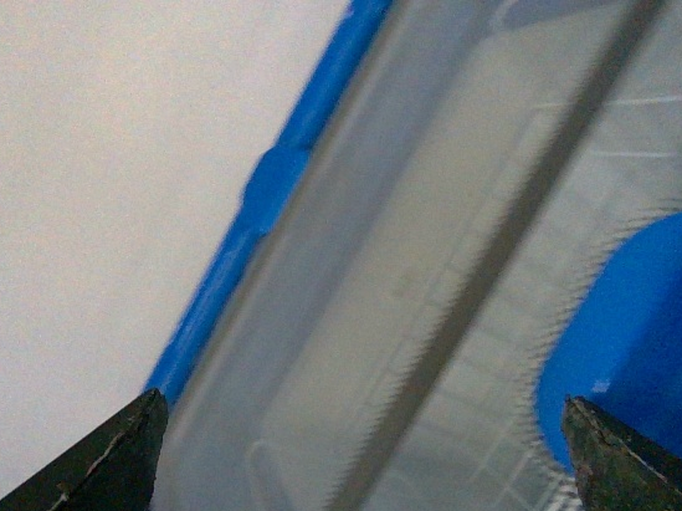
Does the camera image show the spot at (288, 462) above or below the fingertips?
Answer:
In the camera image, the spot at (288, 462) is below the fingertips.
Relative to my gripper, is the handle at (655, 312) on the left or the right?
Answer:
Easy: right.
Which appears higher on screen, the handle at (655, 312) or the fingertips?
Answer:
The handle at (655, 312) is higher in the 2D image.
